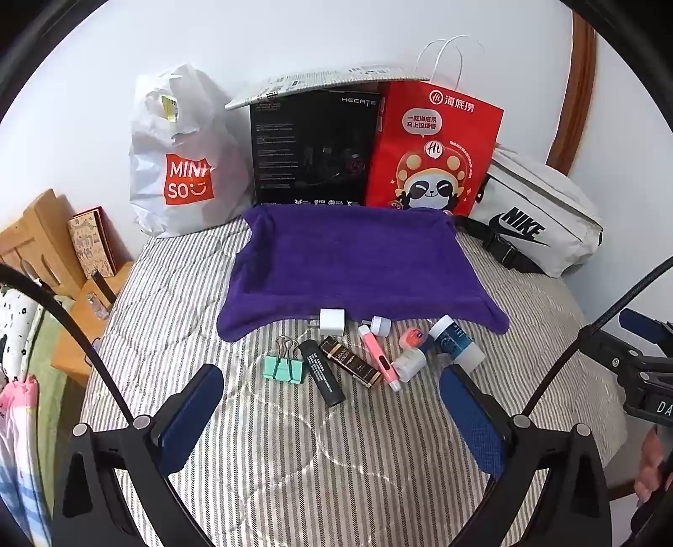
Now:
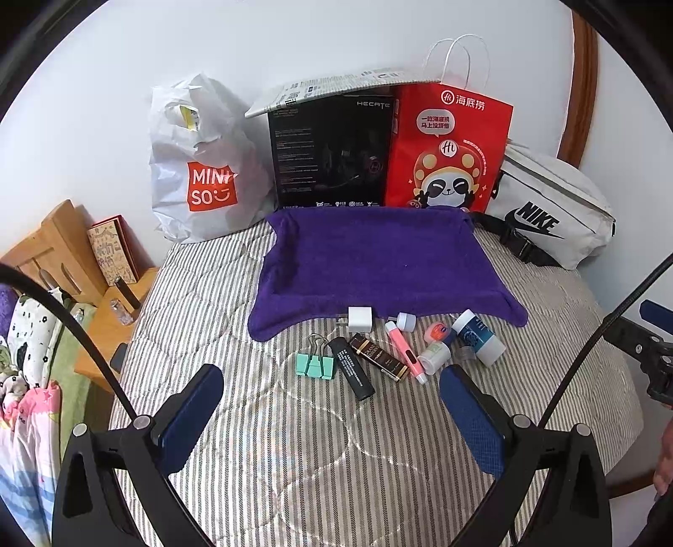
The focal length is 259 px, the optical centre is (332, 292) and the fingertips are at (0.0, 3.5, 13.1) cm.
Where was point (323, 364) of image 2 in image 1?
[291, 368]
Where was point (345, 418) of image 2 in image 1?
[314, 425]
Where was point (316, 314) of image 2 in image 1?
[287, 315]
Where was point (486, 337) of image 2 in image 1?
[464, 344]
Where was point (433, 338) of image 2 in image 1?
[409, 343]
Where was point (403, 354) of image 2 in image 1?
[376, 359]
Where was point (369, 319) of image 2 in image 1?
[341, 322]
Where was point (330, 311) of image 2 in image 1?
[303, 312]
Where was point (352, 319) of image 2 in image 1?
[324, 322]
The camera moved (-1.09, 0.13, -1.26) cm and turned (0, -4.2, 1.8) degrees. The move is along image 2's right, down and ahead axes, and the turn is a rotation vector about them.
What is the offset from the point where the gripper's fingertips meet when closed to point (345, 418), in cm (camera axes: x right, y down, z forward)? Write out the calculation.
Match in image 1: (314, 425)
Lens distortion: too large to triangulate
Depth by eye ≈ 25.1 cm
Right of the camera ≈ 1.4 cm
Down from the camera ≈ 13.4 cm
From the fingertips = (right, down, depth) - fingertips = (1.4, 13.4, 25.1) - (0.0, 3.5, 13.1) = (1.4, 9.9, 12.0) cm
Would the fingertips close on that exact spot? no
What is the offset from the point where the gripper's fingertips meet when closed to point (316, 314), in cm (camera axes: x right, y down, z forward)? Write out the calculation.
Match in image 1: (287, 315)
Lens distortion: small
Without the rotation = (287, 315) rotated by (0, 4.2, -1.8) degrees = (307, 316)
Shift in x = 307 - 316 = -9 px, too small to triangulate
Depth by eye ≈ 32.8 cm
Right of the camera = (x - centre x) * depth / focal length = (316 - 332) * 32.8 / 259 = -2.0 cm
Down from the camera = (y - centre y) * depth / focal length = (314 - 292) * 32.8 / 259 = 2.8 cm
From the fingertips = (right, down, depth) - fingertips = (-2.0, 2.8, 32.8) - (0.0, 3.5, 13.1) = (-2.0, -0.7, 19.7) cm
Would the fingertips close on that exact spot? no
